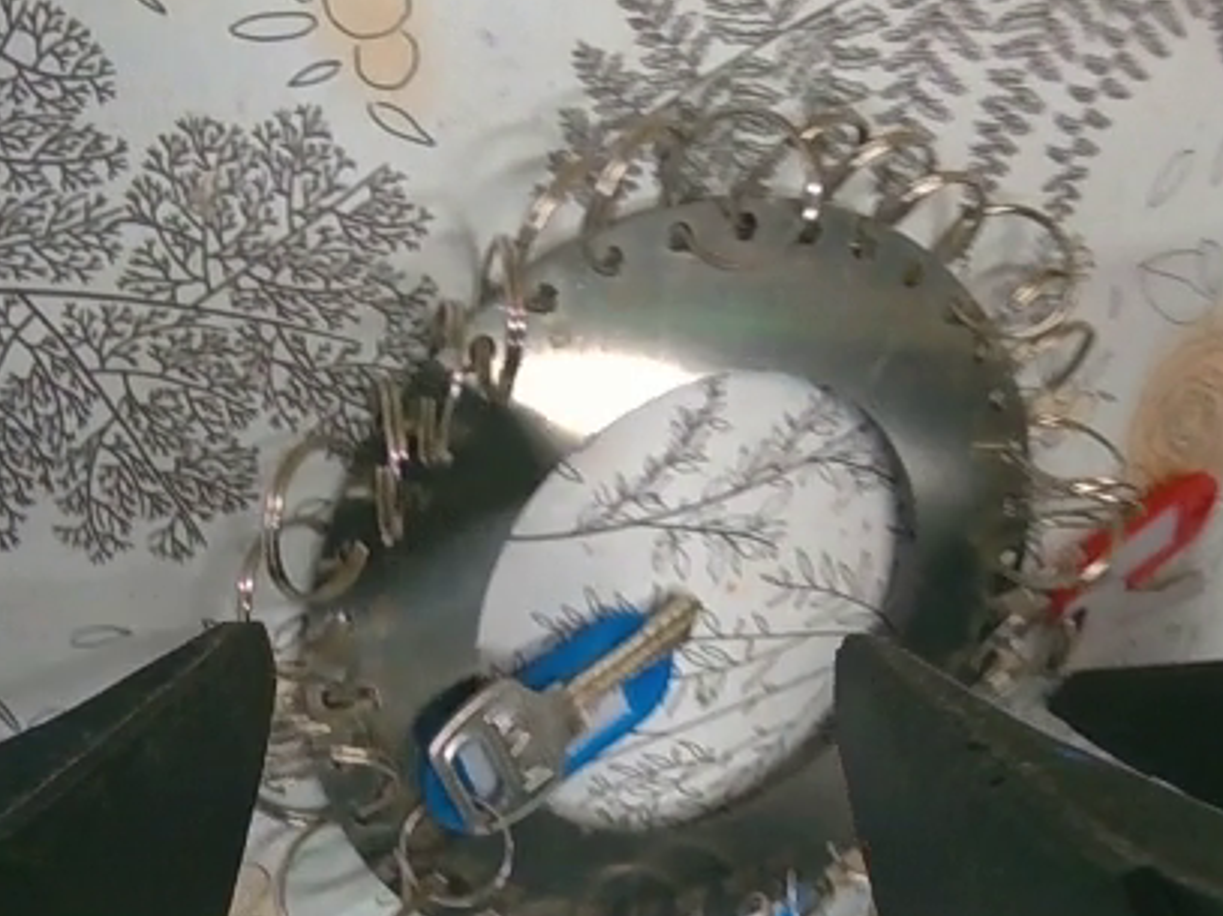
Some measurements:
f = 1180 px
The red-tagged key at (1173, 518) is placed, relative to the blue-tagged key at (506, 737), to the right in this shot.
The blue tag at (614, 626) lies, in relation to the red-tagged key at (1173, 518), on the left side of it in the image.
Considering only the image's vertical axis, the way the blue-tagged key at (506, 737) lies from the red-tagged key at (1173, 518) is down.
